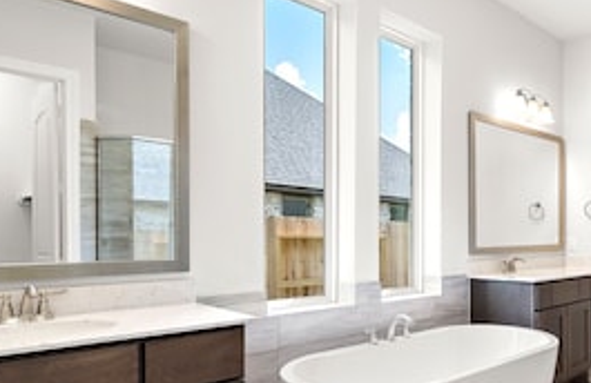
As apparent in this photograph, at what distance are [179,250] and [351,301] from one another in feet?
3.27

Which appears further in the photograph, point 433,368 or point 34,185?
point 433,368

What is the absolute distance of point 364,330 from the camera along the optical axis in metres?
2.81

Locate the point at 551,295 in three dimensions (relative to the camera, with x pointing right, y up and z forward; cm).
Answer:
(169, -68, 306)

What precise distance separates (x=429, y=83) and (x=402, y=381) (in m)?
1.94

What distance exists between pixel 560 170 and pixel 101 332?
151 inches

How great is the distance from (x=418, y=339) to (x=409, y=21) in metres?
1.93

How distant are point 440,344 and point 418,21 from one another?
1.99 meters

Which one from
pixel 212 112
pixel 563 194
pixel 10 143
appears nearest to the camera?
pixel 10 143

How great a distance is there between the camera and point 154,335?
5.38 feet

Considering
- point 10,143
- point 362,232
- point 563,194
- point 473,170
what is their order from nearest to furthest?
point 10,143 < point 362,232 < point 473,170 < point 563,194

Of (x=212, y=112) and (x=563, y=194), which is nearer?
(x=212, y=112)

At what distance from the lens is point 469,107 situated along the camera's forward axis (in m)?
3.52

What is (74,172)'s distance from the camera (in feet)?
7.04

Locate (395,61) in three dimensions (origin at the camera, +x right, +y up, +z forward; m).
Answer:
(0.69, 0.84, 3.40)

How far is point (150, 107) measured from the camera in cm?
229

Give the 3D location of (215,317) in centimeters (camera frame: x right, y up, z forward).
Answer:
(-24, -44, 183)

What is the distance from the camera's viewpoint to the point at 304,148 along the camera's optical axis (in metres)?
2.92

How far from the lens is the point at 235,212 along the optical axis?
8.06 ft

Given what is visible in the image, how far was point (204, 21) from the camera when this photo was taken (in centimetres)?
246

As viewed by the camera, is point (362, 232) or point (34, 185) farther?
point (362, 232)

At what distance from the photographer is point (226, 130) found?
246cm

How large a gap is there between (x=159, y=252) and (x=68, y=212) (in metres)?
0.34
